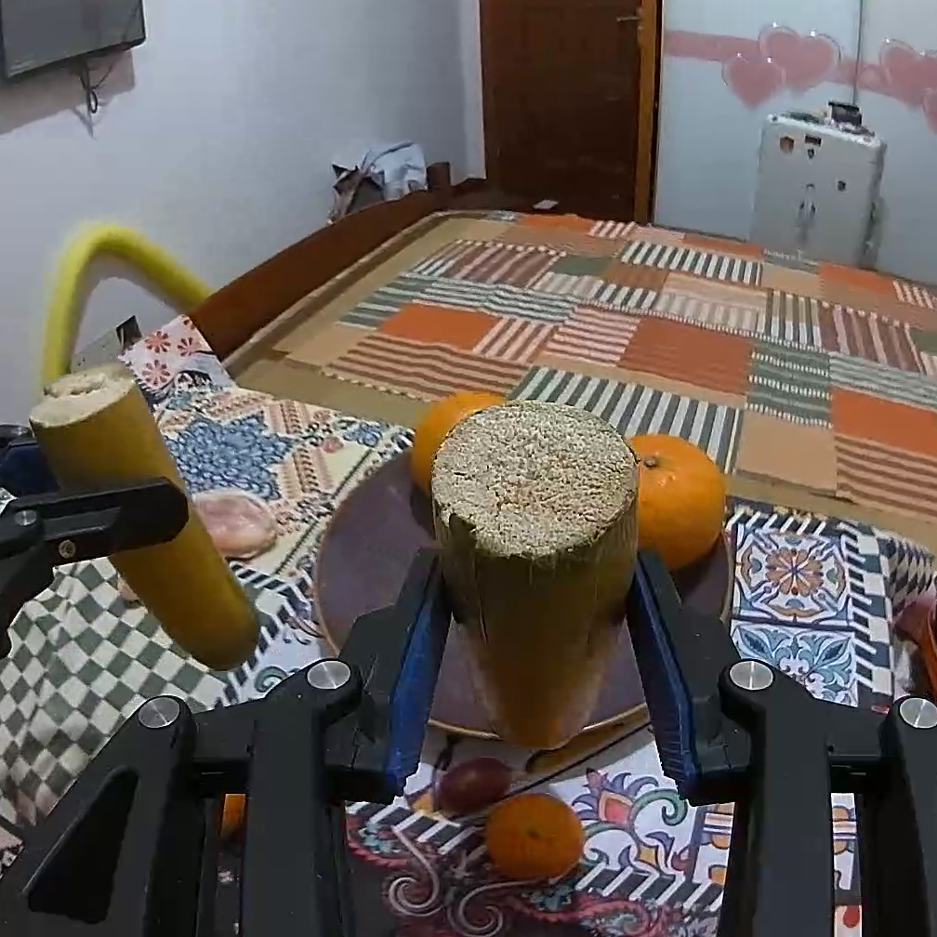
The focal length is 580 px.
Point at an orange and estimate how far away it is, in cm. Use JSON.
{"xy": [680, 488], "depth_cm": 23.7}
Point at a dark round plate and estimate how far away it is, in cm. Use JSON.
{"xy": [365, 551], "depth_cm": 27.4}
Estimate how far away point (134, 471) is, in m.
0.126
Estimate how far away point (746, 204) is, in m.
1.862
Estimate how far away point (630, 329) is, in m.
0.870
